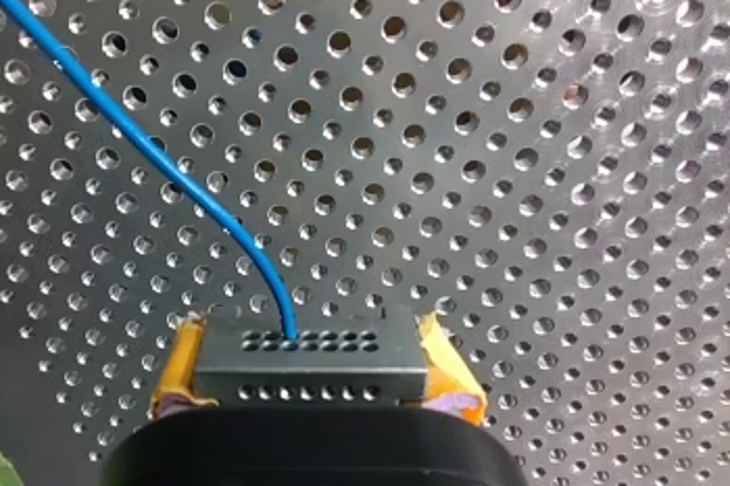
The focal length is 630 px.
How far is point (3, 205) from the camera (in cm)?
26.8
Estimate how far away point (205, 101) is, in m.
0.24
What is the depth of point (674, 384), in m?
0.29
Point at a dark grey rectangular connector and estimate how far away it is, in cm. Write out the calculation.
Pixel: (357, 363)
Edges: (198, 362), (424, 359)
Size in the image = sqrt((424 - 198)^2 + (362 - 359)^2) = 226 px
Real size ≈ 4.0 cm
Distance from the camera = focal length * real size / size in the image = 630 * 4.0 / 226 = 11.2 cm
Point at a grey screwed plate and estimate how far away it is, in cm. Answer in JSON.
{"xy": [461, 140], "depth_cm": 24.5}
